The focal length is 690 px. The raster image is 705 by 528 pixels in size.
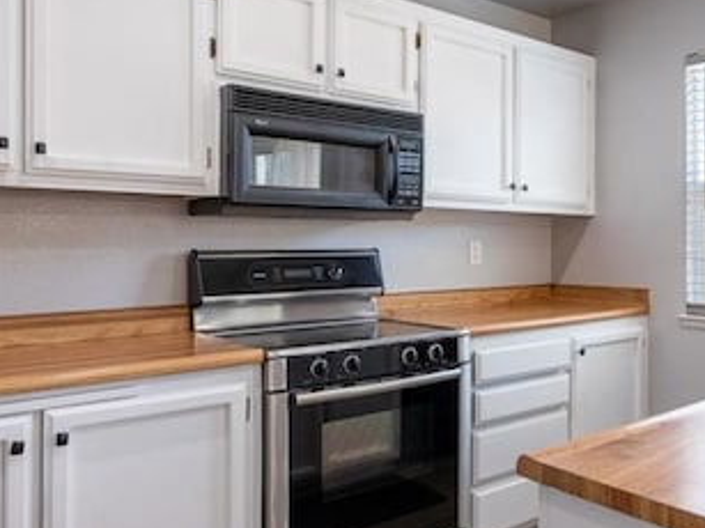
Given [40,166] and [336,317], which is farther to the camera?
[336,317]

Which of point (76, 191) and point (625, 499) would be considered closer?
point (625, 499)

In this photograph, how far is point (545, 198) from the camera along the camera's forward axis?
3146mm

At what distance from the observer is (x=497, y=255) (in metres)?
3.41

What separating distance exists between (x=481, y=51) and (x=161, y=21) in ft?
4.33

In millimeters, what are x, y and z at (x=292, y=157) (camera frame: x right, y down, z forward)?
(-190, -369, 2431)

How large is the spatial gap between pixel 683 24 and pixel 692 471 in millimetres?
2637

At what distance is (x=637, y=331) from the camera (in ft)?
10.00

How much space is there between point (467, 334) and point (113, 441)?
3.80 feet

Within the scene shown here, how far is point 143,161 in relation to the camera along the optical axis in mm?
2204

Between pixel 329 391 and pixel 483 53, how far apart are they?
162 cm

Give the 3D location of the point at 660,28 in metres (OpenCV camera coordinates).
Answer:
(1.44, -1.10, 2.99)

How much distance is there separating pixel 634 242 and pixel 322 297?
1.54m

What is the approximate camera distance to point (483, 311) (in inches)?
123

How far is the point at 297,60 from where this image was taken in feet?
7.93

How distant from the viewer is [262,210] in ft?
8.31

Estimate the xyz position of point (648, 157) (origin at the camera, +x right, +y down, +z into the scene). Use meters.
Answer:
(1.41, -0.51, 3.07)

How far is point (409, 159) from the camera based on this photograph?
2.63m

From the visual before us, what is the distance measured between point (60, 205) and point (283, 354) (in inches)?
34.8

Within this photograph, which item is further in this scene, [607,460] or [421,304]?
[421,304]

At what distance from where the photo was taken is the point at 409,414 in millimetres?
2341

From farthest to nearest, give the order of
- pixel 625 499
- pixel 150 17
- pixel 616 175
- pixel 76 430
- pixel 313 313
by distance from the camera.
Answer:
pixel 616 175 → pixel 313 313 → pixel 150 17 → pixel 76 430 → pixel 625 499

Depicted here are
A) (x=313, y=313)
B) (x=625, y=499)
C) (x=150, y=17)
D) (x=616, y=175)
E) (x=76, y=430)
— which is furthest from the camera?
(x=616, y=175)
